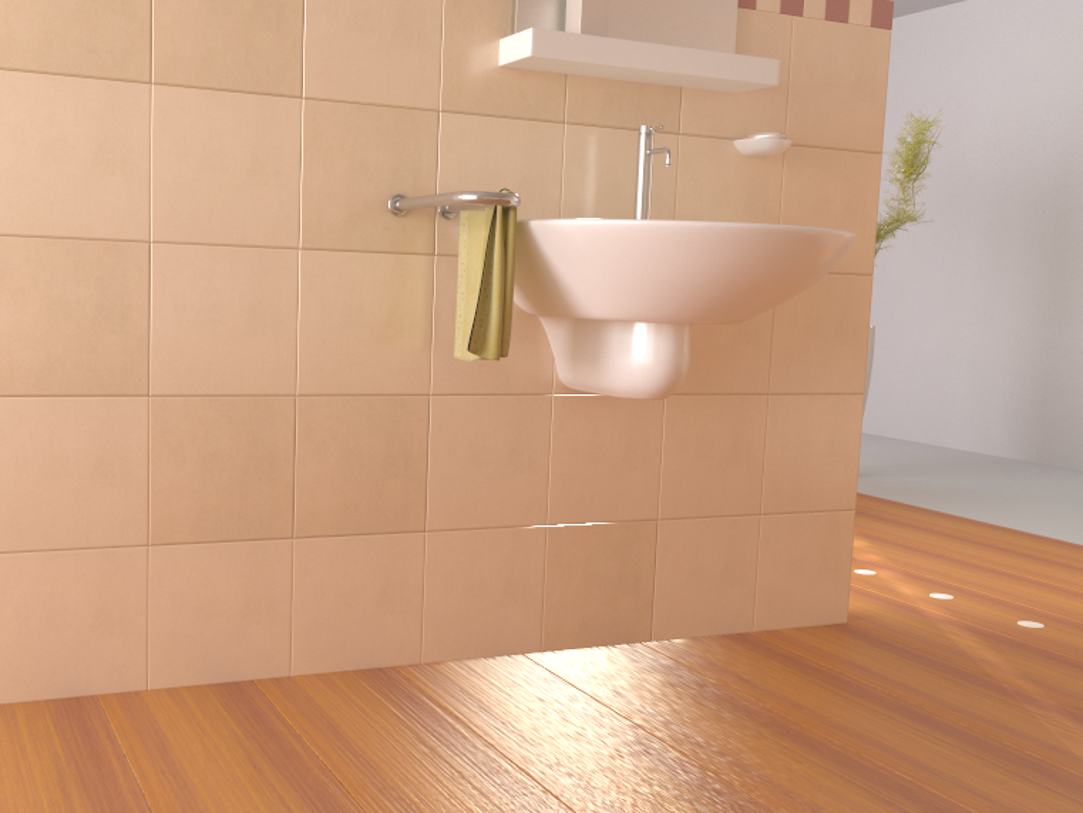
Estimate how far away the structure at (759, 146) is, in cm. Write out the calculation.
Opposite edges: (735, 147), (791, 142)
True size ≈ 11.7 cm
Size in pixels = sqrt((791 - 735)^2 + (147 - 142)^2) = 56 px
Focal length ≈ 1260 px
Depth = focal length * true size / size in pixels = 1260 * 11.7 / 56 = 263.2 cm
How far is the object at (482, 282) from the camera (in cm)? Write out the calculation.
Opposite edges: (488, 207), (482, 359)
True size ≈ 27.2 cm
Size in pixels = sqrt((488 - 482)^2 + (359 - 207)^2) = 152 px
Depth = focal length * true size / size in pixels = 1260 * 27.2 / 152 = 225.5 cm
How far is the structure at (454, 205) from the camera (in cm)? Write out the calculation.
Opposite edges: (388, 208), (519, 201)
True size ≈ 23.2 cm
Size in pixels = sqrt((519 - 388)^2 + (208 - 201)^2) = 131 px
Depth = focal length * true size / size in pixels = 1260 * 23.2 / 131 = 223.1 cm
